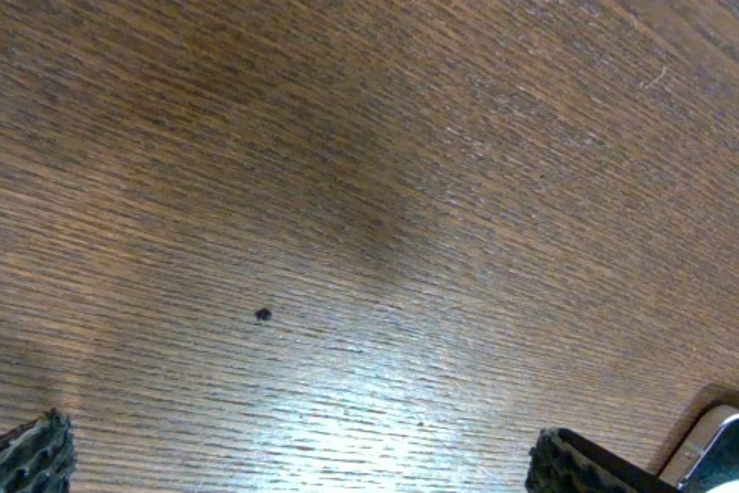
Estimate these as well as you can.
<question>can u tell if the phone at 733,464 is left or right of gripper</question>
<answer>right</answer>
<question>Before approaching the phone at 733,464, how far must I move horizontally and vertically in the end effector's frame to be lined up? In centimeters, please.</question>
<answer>right 14.5, then down 5.9</answer>
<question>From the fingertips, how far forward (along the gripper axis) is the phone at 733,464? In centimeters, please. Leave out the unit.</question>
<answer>5.2</answer>
